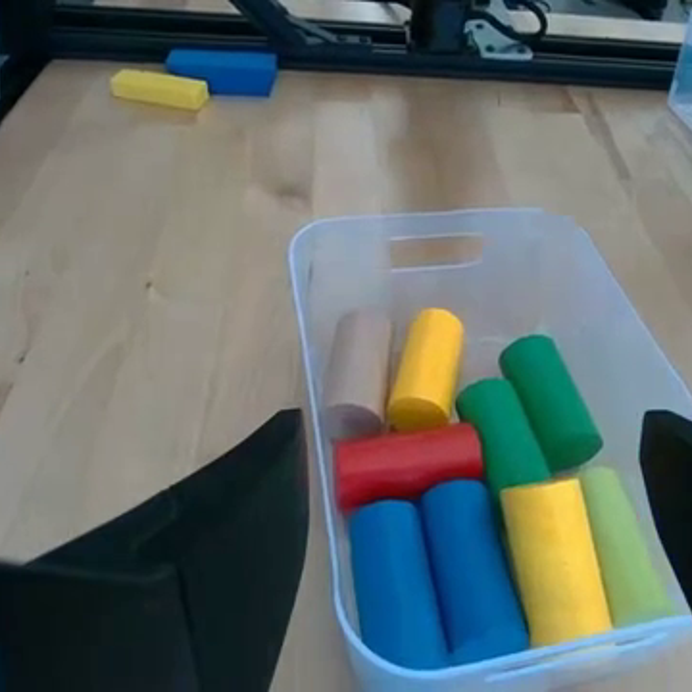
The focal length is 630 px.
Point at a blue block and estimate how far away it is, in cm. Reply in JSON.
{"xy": [235, 70], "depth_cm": 51.9}
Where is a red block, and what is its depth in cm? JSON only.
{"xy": [393, 464], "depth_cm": 25.7}
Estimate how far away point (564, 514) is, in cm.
22.3
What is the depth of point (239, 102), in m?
0.520
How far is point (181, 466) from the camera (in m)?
0.280
